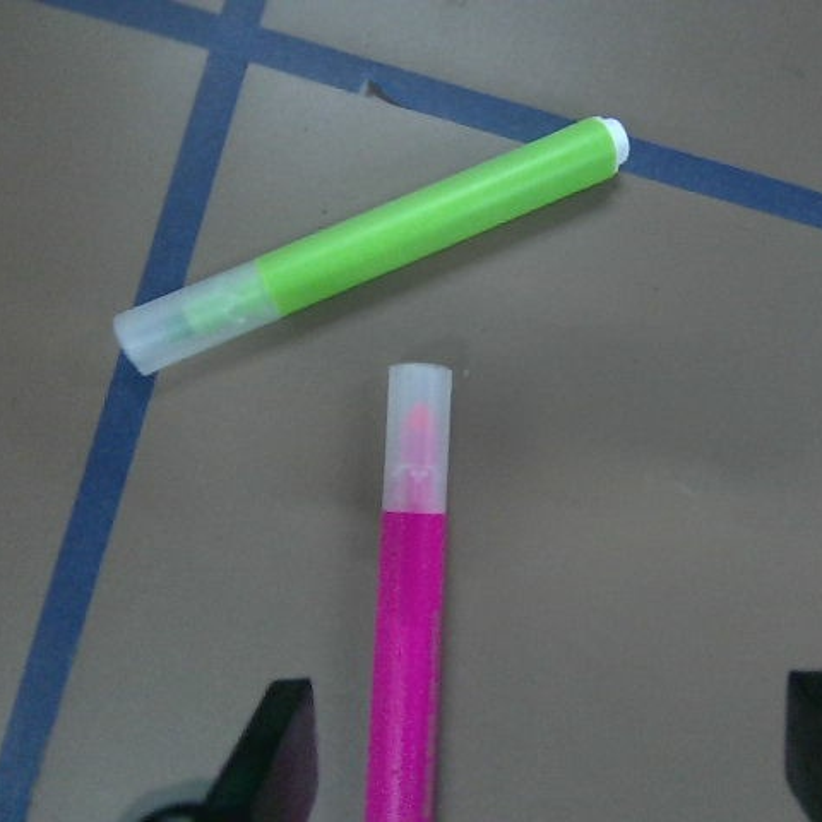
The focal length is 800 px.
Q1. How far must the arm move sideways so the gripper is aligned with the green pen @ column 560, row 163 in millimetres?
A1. 6 millimetres right, approximately.

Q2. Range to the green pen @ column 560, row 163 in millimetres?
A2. Close to 197 millimetres.

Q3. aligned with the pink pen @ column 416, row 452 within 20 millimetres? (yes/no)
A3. No

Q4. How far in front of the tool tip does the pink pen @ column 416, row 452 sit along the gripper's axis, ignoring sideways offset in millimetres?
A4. About 32 millimetres, forward only.

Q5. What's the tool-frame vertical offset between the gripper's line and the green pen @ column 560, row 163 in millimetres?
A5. That's 114 millimetres up, gripper frame.

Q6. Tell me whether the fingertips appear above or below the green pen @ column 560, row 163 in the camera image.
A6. The fingertips appear below the green pen @ column 560, row 163 in the camera image.

